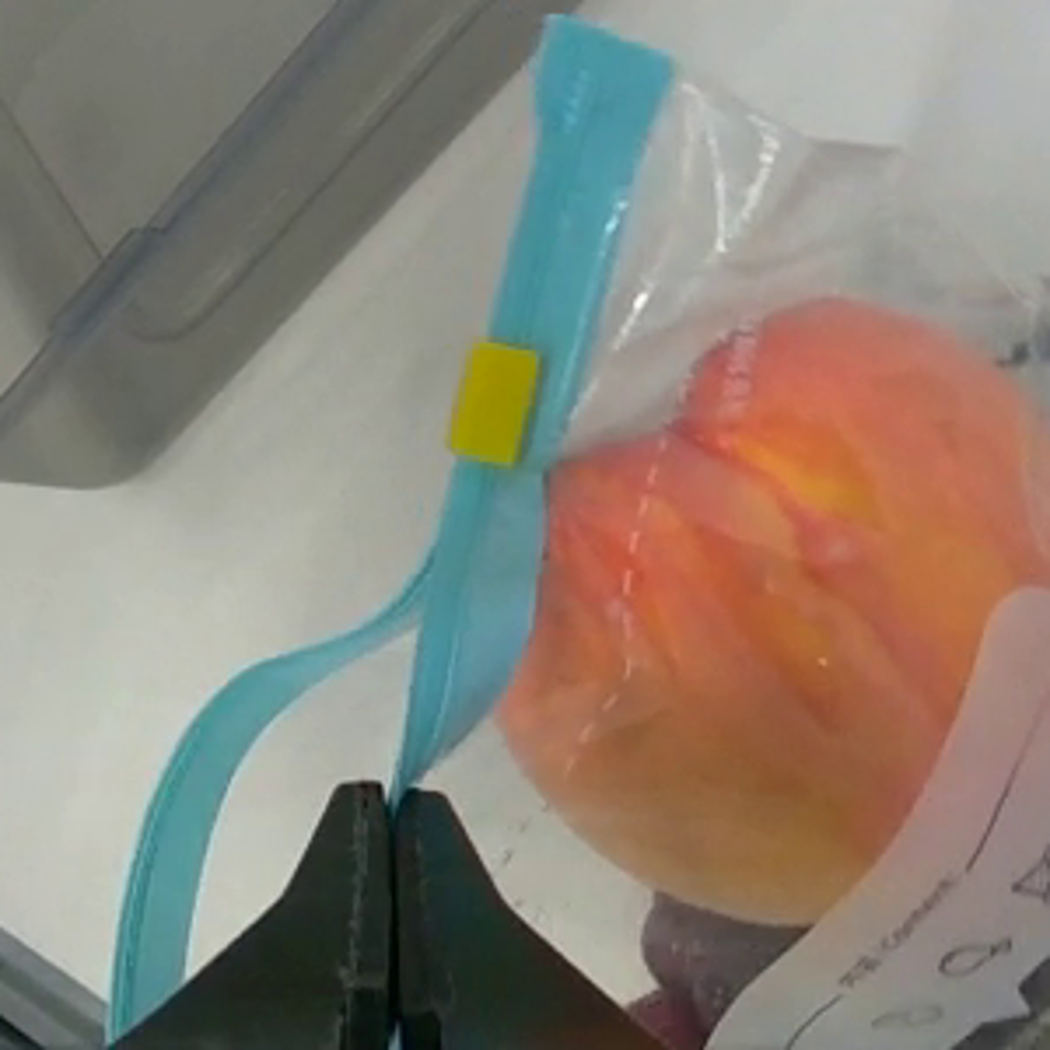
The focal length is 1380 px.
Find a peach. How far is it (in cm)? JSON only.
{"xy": [782, 568], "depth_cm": 17.3}
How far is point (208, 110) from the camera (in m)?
0.439
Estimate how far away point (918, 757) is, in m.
0.172
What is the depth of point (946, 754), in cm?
16.7
